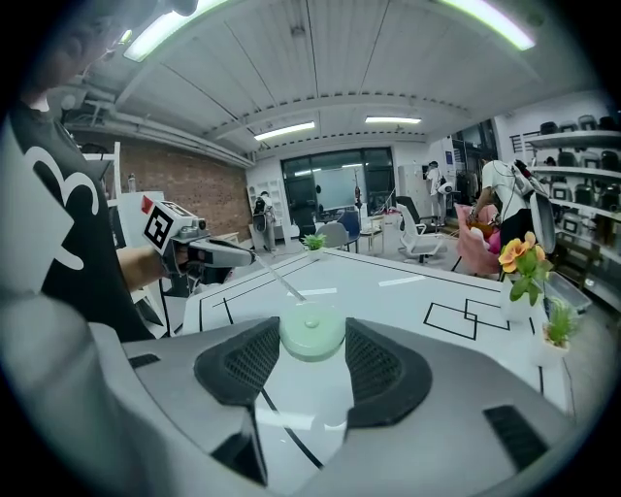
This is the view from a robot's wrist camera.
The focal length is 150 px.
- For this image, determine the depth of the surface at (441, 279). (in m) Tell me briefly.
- Estimated at 0.31 m.
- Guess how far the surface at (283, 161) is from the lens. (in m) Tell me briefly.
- Its depth is about 4.25 m.
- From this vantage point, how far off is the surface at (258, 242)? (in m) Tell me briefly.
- Around 4.09 m.
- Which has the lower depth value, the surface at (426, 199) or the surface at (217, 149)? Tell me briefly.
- The surface at (217, 149), by the look of it.
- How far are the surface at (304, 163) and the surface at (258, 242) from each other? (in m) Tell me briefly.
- Straight line: 2.81 m.
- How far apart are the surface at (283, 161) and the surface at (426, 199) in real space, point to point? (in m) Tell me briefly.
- Approximately 4.54 m.
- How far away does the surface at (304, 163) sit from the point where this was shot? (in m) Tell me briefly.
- About 4.24 m from the camera.
